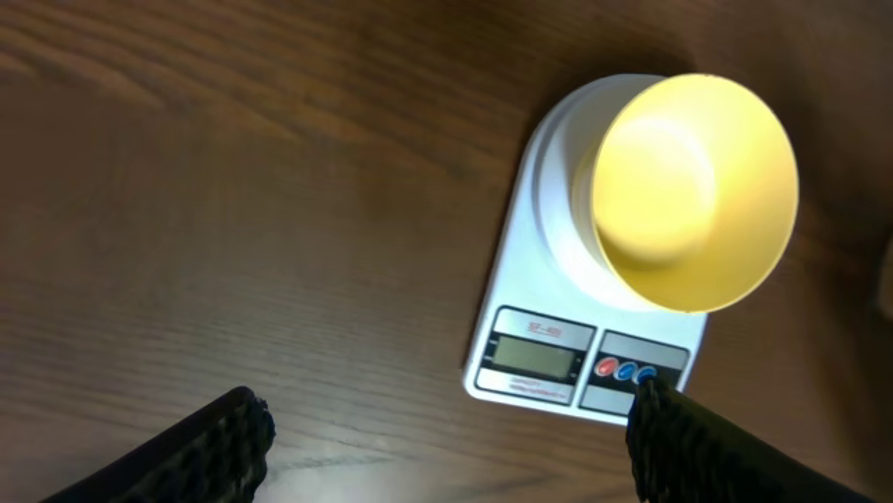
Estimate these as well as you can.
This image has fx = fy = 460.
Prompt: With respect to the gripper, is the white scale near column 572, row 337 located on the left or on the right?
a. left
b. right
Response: b

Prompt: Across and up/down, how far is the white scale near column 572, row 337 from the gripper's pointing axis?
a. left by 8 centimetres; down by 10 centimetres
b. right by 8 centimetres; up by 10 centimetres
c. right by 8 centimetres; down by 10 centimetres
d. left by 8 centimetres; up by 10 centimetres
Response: c

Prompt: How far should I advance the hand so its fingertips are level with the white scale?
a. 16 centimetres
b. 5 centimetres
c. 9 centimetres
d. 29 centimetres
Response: a

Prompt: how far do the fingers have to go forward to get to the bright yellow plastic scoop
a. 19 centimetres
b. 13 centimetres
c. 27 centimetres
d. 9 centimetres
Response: a

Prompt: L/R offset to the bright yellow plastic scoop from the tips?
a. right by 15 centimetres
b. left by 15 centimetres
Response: a

